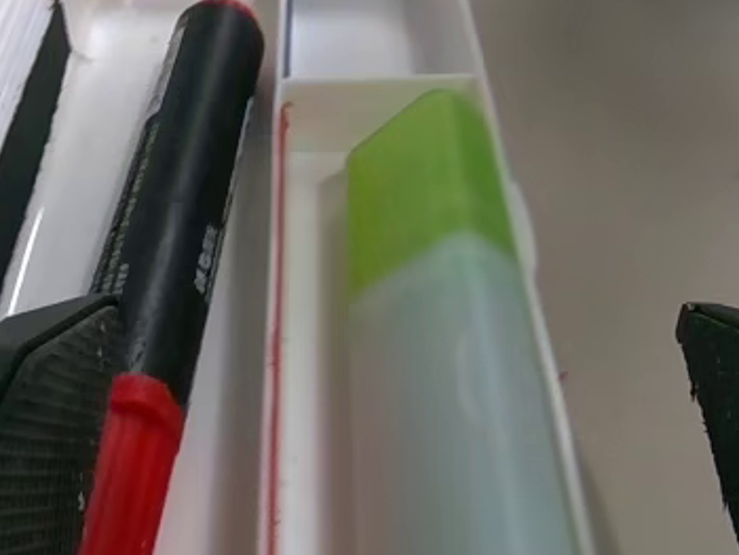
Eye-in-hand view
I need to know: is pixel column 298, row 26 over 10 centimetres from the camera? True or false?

true

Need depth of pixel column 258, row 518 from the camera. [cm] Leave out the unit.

11.9

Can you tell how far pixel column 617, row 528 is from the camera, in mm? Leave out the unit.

121

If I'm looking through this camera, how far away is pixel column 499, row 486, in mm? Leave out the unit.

99

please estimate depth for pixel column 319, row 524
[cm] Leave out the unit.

11.9

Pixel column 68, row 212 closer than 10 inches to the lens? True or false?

true

